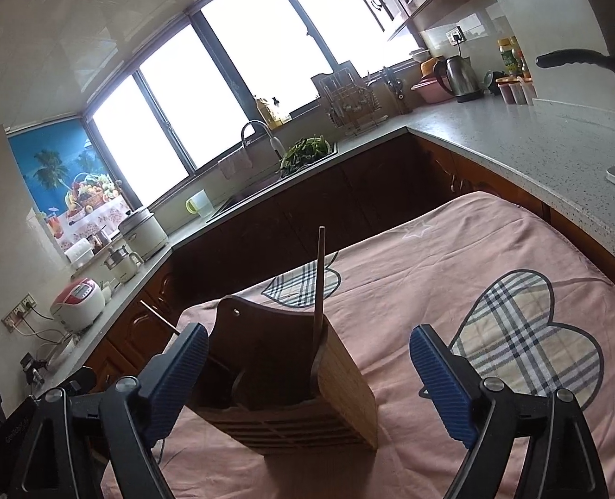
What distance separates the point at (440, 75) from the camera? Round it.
1.08 meters.
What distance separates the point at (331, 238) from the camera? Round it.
1.44 meters.
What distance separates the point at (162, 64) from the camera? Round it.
1.69 meters.
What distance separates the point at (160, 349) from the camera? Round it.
1.21 meters.
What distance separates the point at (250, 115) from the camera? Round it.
1.86 meters.
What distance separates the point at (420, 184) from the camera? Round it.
1.25 meters.
